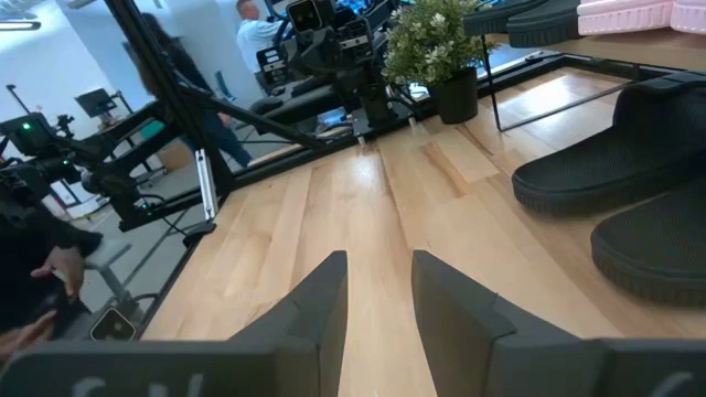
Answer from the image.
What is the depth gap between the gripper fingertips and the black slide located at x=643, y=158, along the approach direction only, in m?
~0.213 m

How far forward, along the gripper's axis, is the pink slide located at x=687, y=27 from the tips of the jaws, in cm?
~11.8 cm

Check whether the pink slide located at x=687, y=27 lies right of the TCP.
yes

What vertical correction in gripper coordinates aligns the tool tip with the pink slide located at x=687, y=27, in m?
up 0.076 m

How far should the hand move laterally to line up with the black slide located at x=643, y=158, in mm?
right 247 mm

